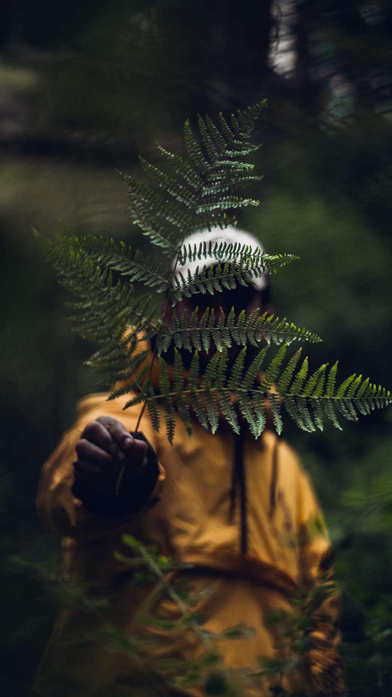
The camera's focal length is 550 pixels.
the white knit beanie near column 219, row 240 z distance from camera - 1.1 m
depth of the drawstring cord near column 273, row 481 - 1.4 m
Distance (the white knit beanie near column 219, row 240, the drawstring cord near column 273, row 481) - 0.6 m
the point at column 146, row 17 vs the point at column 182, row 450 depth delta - 0.6 m
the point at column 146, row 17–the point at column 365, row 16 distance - 0.7 m
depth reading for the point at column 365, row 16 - 1.9 m
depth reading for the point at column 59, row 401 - 1.9 m
